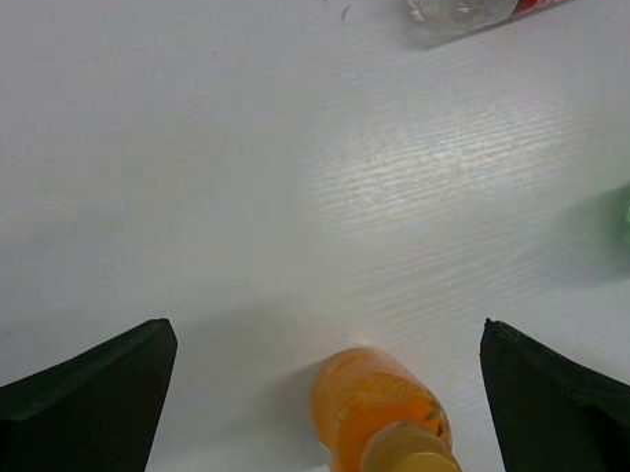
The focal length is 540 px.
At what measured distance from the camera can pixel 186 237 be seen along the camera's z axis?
303 mm

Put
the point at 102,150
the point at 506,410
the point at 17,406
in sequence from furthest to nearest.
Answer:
the point at 102,150 > the point at 506,410 > the point at 17,406

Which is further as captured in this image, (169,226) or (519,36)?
(519,36)

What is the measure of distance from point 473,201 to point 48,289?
0.805 feet

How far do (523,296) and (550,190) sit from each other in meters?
0.07

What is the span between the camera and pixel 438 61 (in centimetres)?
31.7

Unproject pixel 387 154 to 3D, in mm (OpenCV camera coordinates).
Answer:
(42, -47, 315)

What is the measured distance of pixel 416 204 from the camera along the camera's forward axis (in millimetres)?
318

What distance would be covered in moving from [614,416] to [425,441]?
0.14 m

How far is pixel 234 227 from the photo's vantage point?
1.004ft

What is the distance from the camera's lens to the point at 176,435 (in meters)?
0.30

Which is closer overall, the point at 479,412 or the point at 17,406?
the point at 17,406

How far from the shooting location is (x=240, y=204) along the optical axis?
30.6 centimetres

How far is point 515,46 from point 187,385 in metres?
0.28

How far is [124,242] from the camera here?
300 mm

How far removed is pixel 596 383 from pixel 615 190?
284 millimetres

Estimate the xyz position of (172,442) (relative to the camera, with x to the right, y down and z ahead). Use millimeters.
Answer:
(-81, 118, 305)

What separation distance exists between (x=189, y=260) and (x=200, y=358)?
0.183ft

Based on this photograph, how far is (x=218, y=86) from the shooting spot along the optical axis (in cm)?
30.3

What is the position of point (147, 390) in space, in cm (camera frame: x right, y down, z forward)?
(-4.1, 3.8, 13.3)

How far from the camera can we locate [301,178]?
0.31 m

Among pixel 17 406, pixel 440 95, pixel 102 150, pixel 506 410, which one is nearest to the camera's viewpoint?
pixel 17 406

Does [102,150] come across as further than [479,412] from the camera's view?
No
